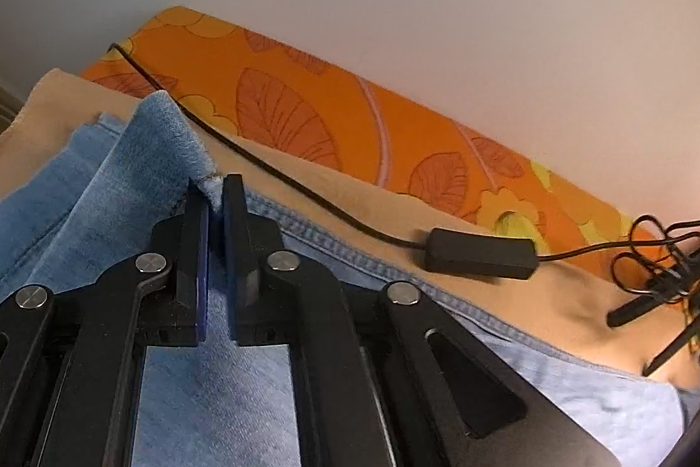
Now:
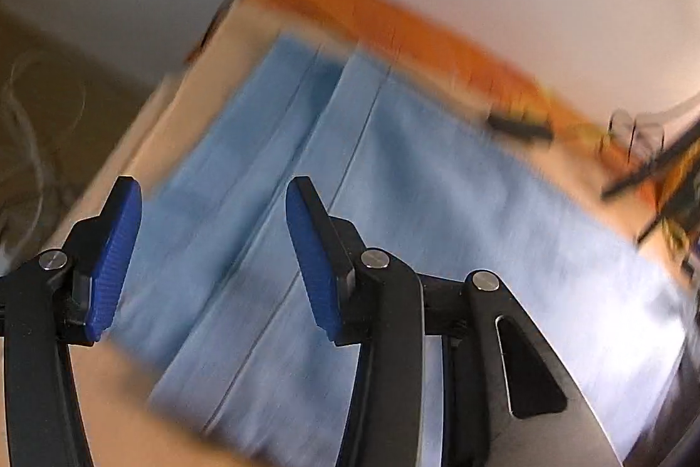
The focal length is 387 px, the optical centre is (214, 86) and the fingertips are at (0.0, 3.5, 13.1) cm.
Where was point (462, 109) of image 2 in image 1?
[376, 245]
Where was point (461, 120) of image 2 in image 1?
[369, 259]
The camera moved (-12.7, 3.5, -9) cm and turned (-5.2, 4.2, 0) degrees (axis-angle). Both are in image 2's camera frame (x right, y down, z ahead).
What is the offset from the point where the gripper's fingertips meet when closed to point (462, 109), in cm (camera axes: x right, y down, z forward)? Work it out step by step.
Same point in image 1: (376, 245)
Lens distortion: too large to triangulate
Estimated depth ≈ 24.5 cm
Right of the camera ≈ 18.4 cm
Down from the camera ≈ 1.7 cm
Offset = (right, down, depth) − fingertips = (18.4, 1.7, 24.5) − (0.0, 3.5, 13.1) = (18.4, -1.8, 11.4) cm
Between the fingers? no
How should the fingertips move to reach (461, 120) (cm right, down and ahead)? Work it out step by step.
Same point in image 1: (369, 259)
Lens distortion: too large to triangulate
Estimated depth ≈ 23.7 cm
Right of the camera ≈ 17.8 cm
Down from the camera ≈ 2.5 cm
Offset = (right, down, depth) − fingertips = (17.8, 2.5, 23.7) − (0.0, 3.5, 13.1) = (17.8, -1.0, 10.6) cm
Between the fingers? no
